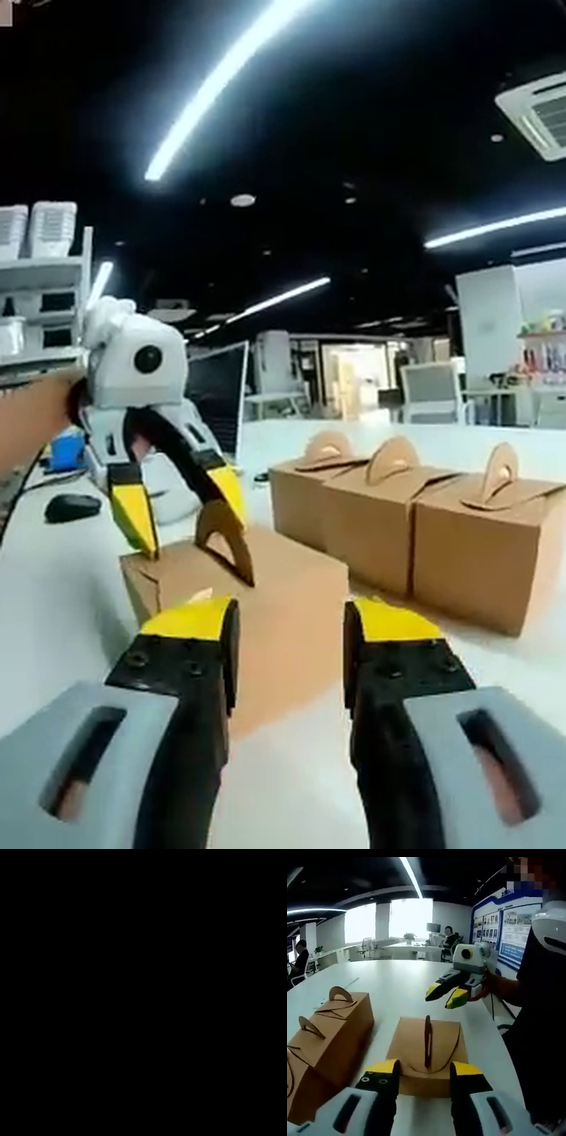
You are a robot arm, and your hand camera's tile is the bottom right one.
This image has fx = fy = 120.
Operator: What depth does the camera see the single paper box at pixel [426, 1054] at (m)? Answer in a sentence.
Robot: That's 0.12 m.
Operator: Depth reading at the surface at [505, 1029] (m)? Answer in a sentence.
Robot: The depth is 0.42 m.
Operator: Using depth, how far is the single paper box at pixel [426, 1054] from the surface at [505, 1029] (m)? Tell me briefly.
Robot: Straight line: 0.45 m.
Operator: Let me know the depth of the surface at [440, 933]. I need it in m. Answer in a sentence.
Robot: I'd say 3.87 m.
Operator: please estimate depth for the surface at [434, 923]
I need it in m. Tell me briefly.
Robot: Maybe 3.66 m.
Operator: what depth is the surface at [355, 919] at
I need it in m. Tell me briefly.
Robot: 3.52 m, roughly.
